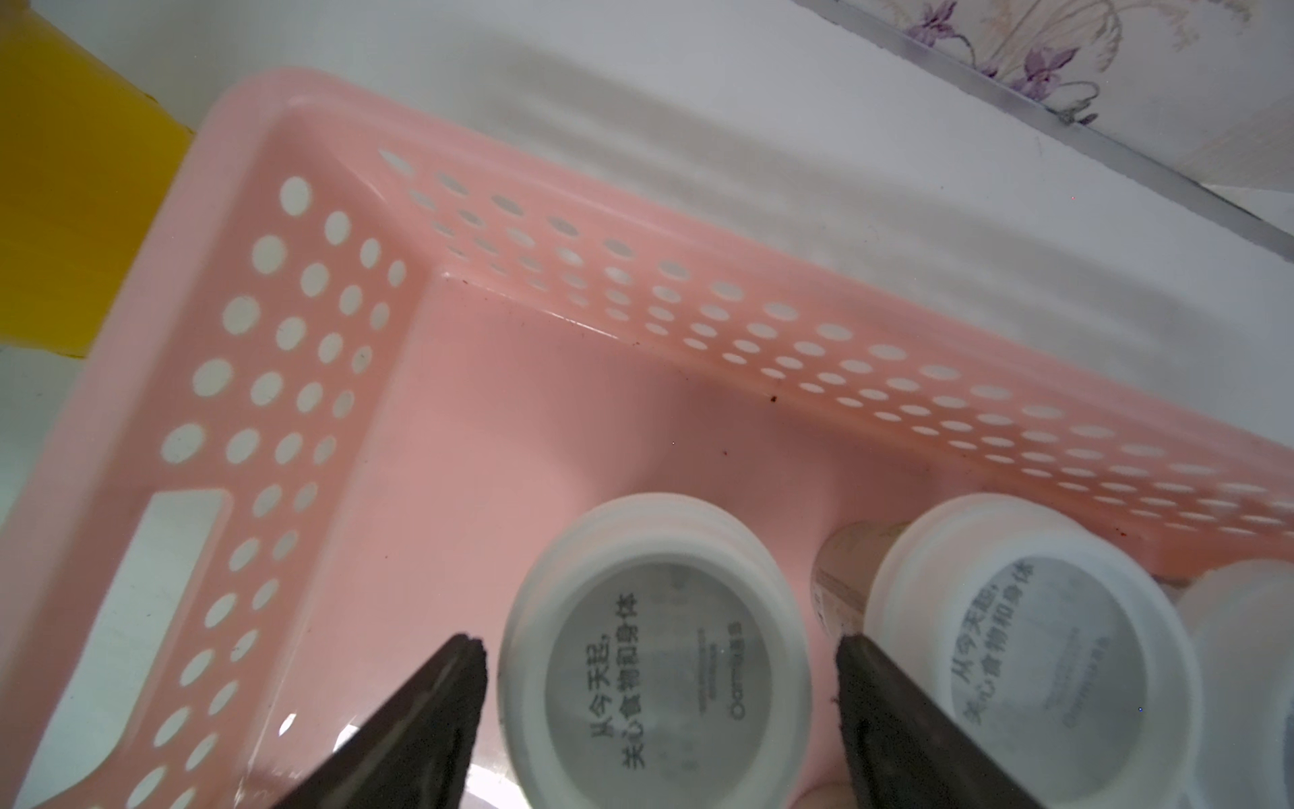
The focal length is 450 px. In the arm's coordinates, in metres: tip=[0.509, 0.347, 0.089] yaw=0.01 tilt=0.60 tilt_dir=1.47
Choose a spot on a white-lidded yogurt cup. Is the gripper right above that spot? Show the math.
White-lidded yogurt cup: at (651, 673)
Where the gripper would land: (648, 660)
Offset right in the image ≈ 0.000 m
Offset up in the image ≈ 0.000 m
Image right, in the arm's axes = (cos(yaw), sin(yaw)) = (cos(0.01), sin(0.01)) = (1.000, 0.010)
Image up, in the arm's axes = (-sin(yaw), cos(yaw)) = (-0.010, 1.000)
Move = offset right * image right + offset up * image up = 0.000 * (1.000, 0.010) + 0.000 * (-0.010, 1.000) = (0.000, 0.000) m
Goal = tip + move = (0.509, 0.347) + (0.000, 0.000) = (0.509, 0.347) m
Length of the move = sqrt(0.000^2 + 0.000^2) = 0.000 m
Lined up (within 0.02 m)? 0.000 < 0.02, so yes
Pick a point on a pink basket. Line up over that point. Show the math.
Pink basket: at (294, 336)
Where the gripper would land: (648, 660)
Offset right in the image ≈ -0.097 m
Offset up in the image ≈ 0.071 m
Image right, in the arm's axes = (cos(yaw), sin(yaw)) = (cos(0.01), sin(0.01)) = (1.000, 0.010)
Image up, in the arm's axes = (-sin(yaw), cos(yaw)) = (-0.010, 1.000)
Move = offset right * image right + offset up * image up = -0.097 * (1.000, 0.010) + 0.071 * (-0.010, 1.000) = (-0.098, 0.070) m
Goal = tip + move = (0.509, 0.347) + (-0.098, 0.070) = (0.411, 0.417) m
Length of the move = sqrt((-0.098)^2 + 0.070^2) = 0.120 m
Lined up already (within 0.02 m)? 0.120 >= 0.02, so no
